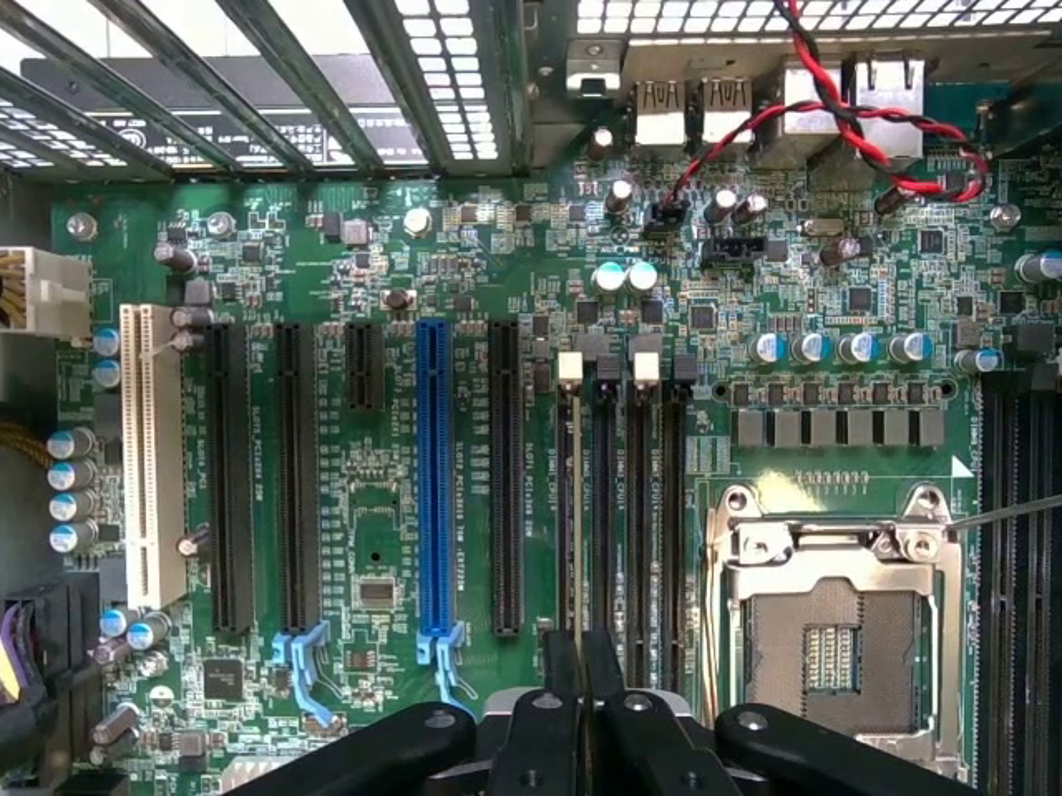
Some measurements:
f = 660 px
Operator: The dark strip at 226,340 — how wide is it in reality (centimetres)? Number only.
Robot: 1.2
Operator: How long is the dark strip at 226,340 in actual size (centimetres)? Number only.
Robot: 9.0
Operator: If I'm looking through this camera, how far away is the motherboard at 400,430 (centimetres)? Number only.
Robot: 19.5
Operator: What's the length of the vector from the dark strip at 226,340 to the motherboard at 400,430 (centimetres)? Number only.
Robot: 5.7
